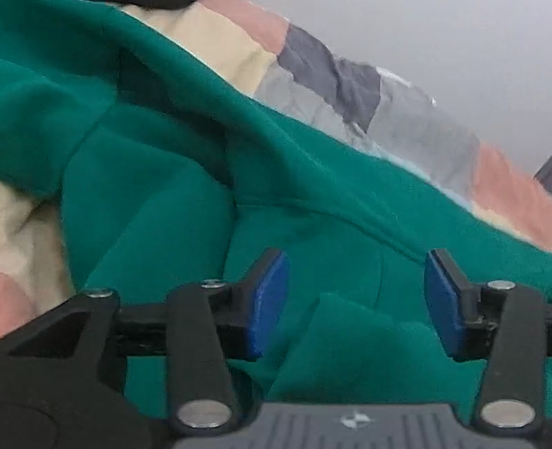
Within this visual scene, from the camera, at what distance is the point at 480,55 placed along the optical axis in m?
1.671

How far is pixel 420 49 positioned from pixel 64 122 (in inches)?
64.08

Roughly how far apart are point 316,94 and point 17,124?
0.451m

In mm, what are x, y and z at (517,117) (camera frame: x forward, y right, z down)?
(1801, 912, -395)

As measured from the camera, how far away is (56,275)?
274 millimetres

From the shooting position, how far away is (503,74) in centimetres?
170.6

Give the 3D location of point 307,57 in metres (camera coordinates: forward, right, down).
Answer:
(0.693, 0.040, -0.229)

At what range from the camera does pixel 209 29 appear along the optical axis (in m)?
0.587

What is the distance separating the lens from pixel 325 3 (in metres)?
1.611

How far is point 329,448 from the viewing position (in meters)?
0.060

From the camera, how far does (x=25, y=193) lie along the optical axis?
0.286 metres

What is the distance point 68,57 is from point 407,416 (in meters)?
0.367

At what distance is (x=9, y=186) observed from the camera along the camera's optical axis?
0.909ft

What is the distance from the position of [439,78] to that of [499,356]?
182.6cm

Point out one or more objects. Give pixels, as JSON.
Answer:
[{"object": "large green hoodie", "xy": [138, 150]}]
